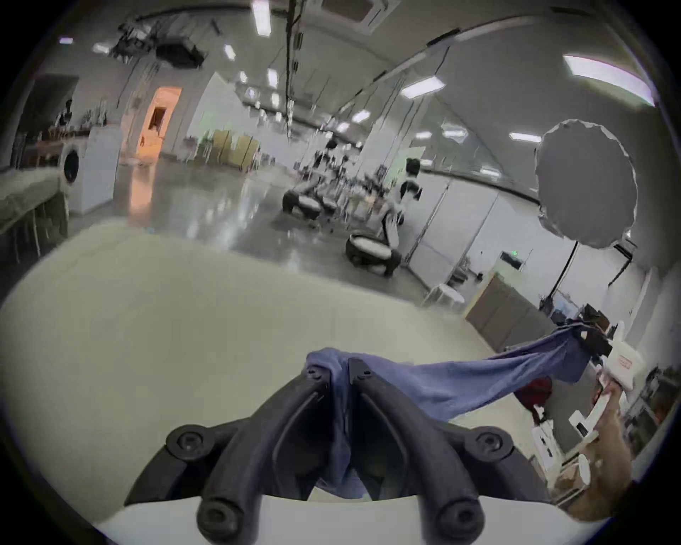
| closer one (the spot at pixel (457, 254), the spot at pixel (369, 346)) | spot at pixel (369, 346) |
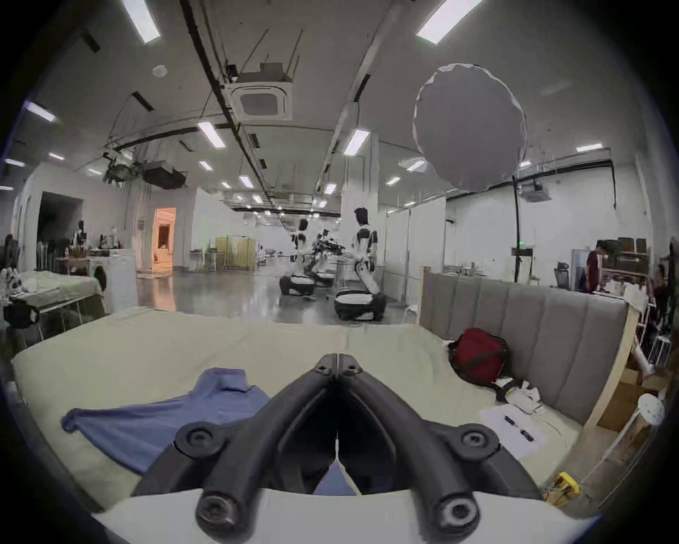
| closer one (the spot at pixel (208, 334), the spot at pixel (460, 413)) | spot at pixel (460, 413) |
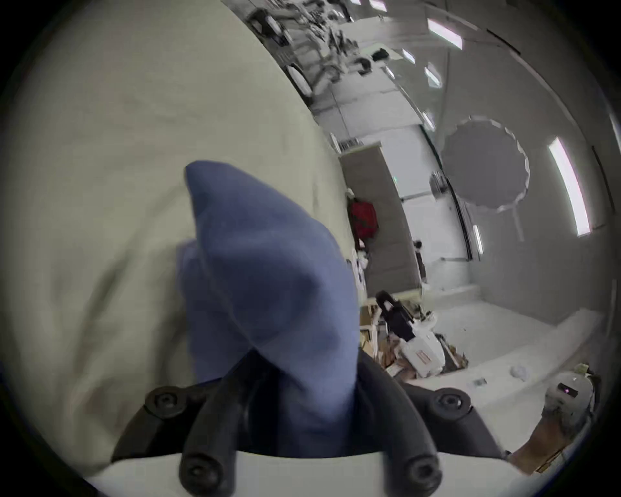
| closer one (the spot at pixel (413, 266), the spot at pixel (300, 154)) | spot at pixel (300, 154) |
